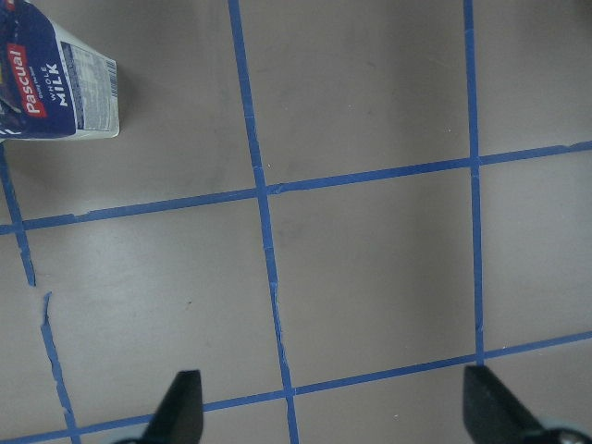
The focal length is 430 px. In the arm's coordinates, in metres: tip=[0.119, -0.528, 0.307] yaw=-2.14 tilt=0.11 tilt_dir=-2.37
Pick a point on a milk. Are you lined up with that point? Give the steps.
Milk: at (62, 90)
Going straight down, the gripper lands at: (277, 237)
Offset right in the image ≈ -0.155 m
Offset up in the image ≈ 0.132 m
Image right, in the arm's axes = (cos(yaw), sin(yaw)) = (cos(-2.14), sin(-2.14)) = (-0.539, -0.842)
Image up, in the arm's axes = (-sin(yaw), cos(yaw)) = (0.842, -0.539)
Move = offset right × image right + offset up × image up = -0.155 × (-0.539, -0.842) + 0.132 × (0.842, -0.539) = (0.195, 0.059) m
Target = tip + move = (0.119, -0.528) + (0.195, 0.059) = (0.314, -0.469) m
Length of the move = √(0.195² + 0.059²) = 0.204 m
Lined up (within 0.02 m)? 0.204 ≥ 0.02, so no
